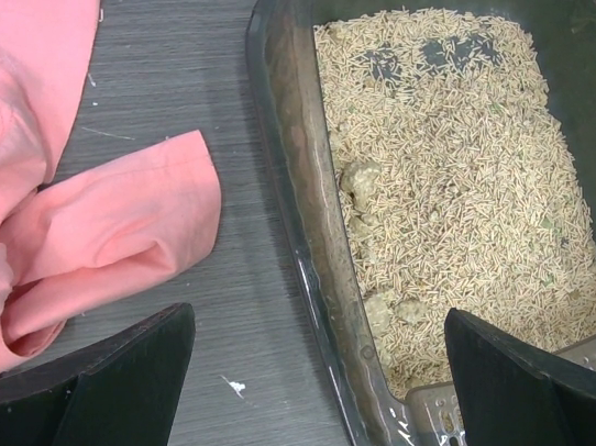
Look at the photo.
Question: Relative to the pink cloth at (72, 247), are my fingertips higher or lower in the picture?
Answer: Lower.

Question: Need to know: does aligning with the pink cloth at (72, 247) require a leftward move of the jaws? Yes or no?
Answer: Yes.

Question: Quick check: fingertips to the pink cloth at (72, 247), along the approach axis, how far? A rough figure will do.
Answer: 4 in.

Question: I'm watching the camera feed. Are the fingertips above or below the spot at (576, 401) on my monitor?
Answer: Above.

